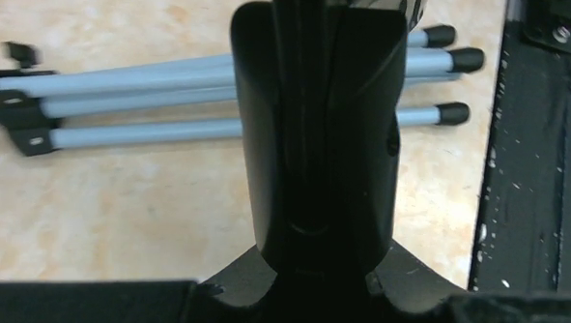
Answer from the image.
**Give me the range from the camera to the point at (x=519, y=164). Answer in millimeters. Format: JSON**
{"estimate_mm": 322}

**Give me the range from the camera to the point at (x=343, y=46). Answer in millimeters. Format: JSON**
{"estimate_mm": 62}

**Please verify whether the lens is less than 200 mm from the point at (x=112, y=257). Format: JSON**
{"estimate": false}

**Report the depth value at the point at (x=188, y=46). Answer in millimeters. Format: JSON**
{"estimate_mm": 342}

